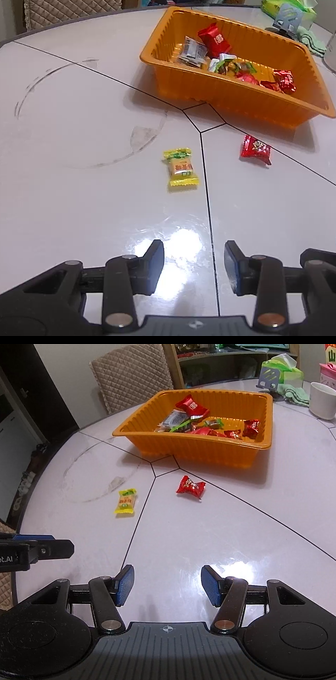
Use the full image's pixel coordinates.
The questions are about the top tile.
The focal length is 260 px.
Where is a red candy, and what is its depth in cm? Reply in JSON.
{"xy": [256, 149], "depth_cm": 31.3}
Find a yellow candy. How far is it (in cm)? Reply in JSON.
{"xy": [181, 169], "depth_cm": 27.7}
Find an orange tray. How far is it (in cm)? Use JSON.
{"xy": [293, 110], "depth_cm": 33.5}
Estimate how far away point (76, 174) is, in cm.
26.0
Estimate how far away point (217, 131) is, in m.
0.338
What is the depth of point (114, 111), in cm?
31.7
